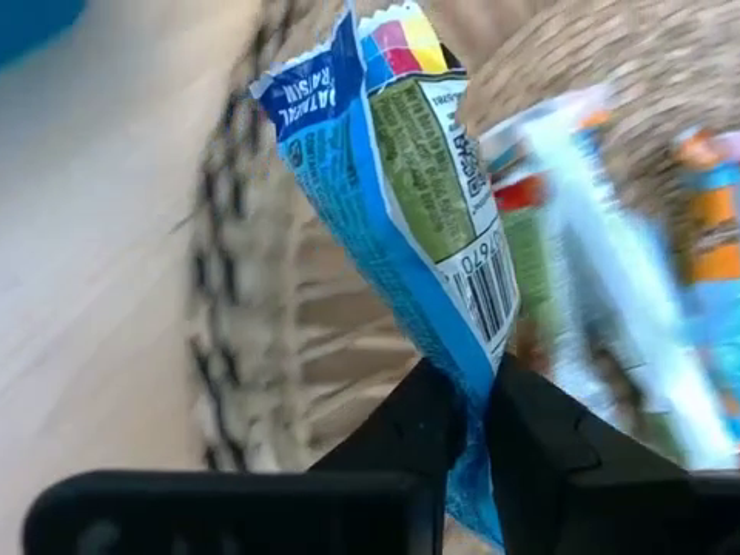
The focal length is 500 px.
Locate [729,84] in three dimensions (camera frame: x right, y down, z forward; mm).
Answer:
(143, -77, 190)

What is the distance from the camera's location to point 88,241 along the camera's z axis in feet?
0.425

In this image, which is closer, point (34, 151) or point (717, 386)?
point (34, 151)

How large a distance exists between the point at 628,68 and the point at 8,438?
221mm

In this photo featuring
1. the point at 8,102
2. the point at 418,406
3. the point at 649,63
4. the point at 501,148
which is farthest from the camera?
the point at 649,63

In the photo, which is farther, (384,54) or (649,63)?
(649,63)

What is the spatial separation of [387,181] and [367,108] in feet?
0.036

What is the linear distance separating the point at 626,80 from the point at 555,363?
0.362ft

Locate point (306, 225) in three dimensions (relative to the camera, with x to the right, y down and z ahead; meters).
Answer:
(-0.018, -0.015, 0.145)

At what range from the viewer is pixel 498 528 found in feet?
0.255

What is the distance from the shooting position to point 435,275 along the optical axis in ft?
0.260

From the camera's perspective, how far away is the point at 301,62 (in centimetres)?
8.0

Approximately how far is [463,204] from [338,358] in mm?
73

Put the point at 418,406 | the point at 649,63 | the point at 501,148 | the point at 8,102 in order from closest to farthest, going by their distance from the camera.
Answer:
the point at 418,406, the point at 8,102, the point at 501,148, the point at 649,63

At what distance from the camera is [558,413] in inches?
2.75

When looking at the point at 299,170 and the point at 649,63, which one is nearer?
the point at 299,170

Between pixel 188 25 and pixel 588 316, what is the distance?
14.3 cm

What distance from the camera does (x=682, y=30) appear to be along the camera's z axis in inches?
7.21

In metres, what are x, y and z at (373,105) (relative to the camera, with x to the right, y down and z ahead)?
(0.001, -0.026, 0.075)

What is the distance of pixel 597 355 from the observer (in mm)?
154

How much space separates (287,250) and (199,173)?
0.102ft

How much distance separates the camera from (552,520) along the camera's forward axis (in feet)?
0.175

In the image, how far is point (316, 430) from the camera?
0.452ft
